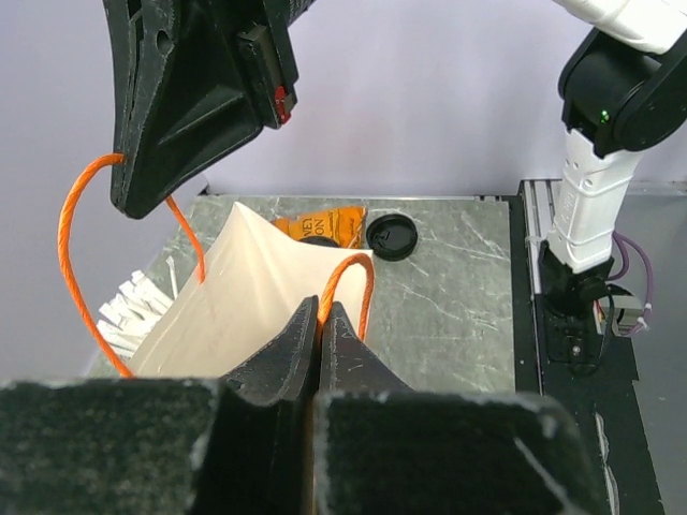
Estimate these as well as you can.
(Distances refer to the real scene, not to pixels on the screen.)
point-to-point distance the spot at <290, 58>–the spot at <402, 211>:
66.7 centimeters.
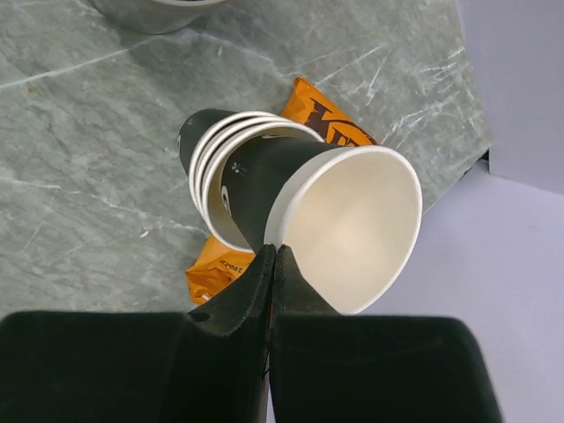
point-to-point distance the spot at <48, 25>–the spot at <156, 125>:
10.2 centimeters.
